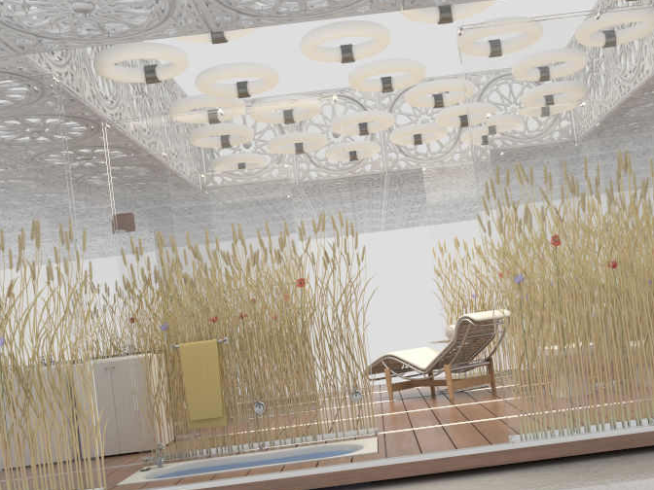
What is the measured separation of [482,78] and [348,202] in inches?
64.3

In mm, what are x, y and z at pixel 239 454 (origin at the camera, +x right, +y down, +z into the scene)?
(-640, 1542, 6327)

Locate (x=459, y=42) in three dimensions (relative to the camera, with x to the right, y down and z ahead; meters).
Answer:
(0.83, -1.26, 5.39)

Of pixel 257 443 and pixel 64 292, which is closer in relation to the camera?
pixel 64 292

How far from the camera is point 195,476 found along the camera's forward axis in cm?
555

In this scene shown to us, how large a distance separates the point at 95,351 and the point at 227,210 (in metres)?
2.16

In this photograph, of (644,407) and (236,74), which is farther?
(236,74)

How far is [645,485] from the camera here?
444 centimetres

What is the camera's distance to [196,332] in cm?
658

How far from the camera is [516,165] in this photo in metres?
5.30

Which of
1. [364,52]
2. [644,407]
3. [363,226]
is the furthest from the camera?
[363,226]

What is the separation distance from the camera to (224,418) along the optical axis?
6.46 meters

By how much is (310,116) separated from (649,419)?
10.9ft

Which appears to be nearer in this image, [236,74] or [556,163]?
[556,163]

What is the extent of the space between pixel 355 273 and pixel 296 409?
1.12 meters

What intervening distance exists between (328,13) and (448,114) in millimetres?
4350

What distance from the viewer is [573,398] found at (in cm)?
516

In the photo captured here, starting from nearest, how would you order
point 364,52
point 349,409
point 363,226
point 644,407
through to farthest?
point 644,407 < point 349,409 < point 364,52 < point 363,226

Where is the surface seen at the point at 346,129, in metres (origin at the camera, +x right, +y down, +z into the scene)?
(0.23, -1.30, 9.87)

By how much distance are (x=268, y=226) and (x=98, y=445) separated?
2.10 m

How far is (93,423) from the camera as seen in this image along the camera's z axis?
531 centimetres

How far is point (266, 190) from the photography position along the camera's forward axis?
6.64 metres

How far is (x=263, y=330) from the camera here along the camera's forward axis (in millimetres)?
6549
